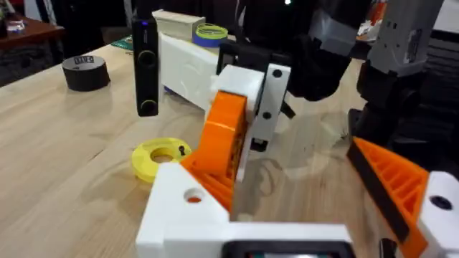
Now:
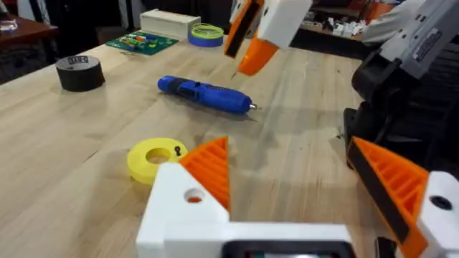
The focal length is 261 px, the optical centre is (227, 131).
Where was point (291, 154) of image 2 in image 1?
[295, 155]
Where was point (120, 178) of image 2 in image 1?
[124, 177]
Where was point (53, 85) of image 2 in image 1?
[59, 85]
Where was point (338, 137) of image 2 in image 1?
[342, 138]
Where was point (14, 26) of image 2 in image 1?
[21, 27]
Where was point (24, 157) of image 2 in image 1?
[30, 155]
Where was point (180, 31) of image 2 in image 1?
[184, 32]
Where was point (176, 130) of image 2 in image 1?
[181, 130]
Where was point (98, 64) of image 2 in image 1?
[104, 64]
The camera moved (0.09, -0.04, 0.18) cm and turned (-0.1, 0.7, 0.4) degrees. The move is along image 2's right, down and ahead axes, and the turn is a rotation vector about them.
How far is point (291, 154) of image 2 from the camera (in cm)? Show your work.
In image 1: (295, 155)
Lens distortion: small
Without the rotation = (295, 155) rotated by (0.1, -0.7, -0.4) degrees = (292, 154)
Parallax in x = 292 − 291 = 1 px, too small to triangulate
Depth by eye ≈ 44.7 cm
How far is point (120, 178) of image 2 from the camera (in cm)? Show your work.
In image 1: (124, 177)
Lens distortion: small
Without the rotation = (124, 177) rotated by (0.1, -0.7, -0.4) degrees = (121, 177)
Parallax in x = 121 − 120 = 1 px, too small to triangulate
Depth by eye ≈ 36.9 cm
